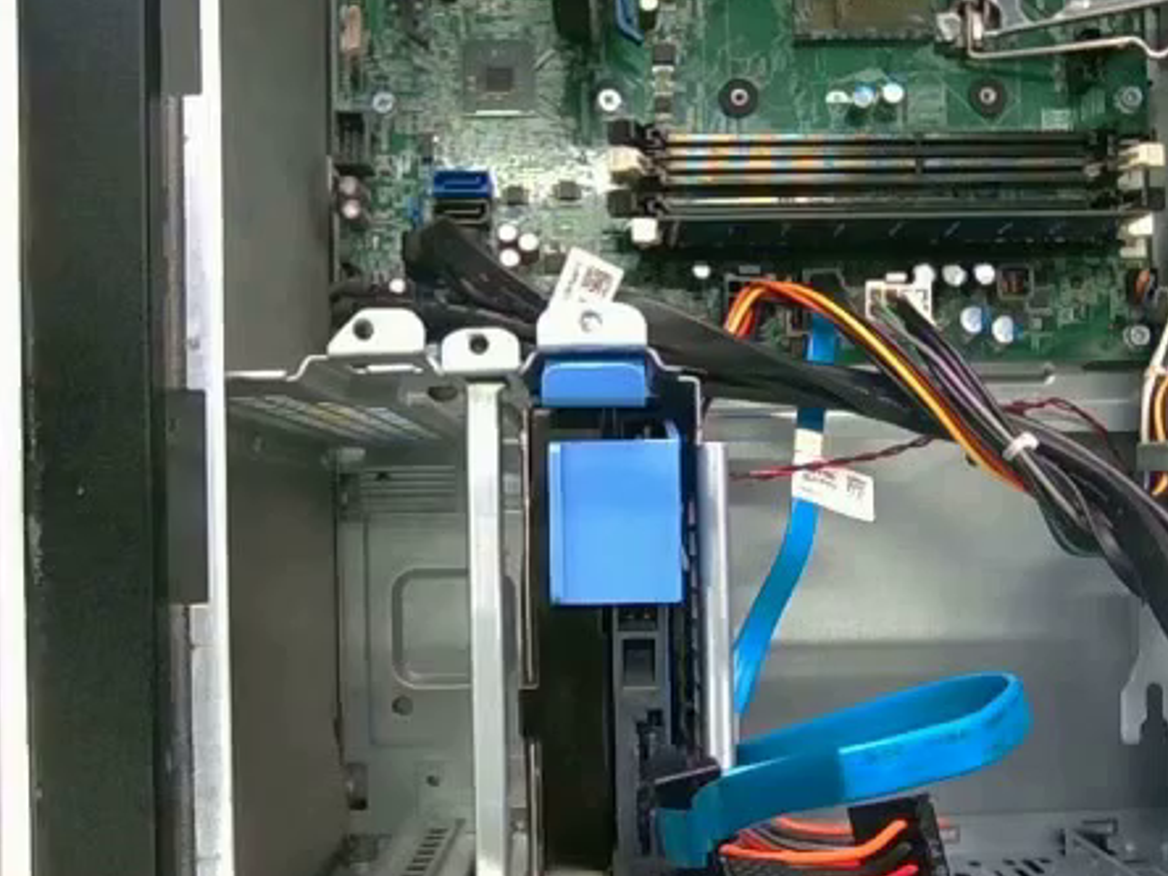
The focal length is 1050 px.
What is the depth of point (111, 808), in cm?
14.8
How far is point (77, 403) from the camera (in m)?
0.148
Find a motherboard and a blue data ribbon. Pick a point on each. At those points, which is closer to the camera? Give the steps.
Motherboard: at (693, 72), depth ~ 30.9 cm
Blue data ribbon: at (922, 735), depth ~ 18.4 cm
Compare the depths: 18.4 < 30.9
Closer: blue data ribbon
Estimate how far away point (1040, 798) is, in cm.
32.8
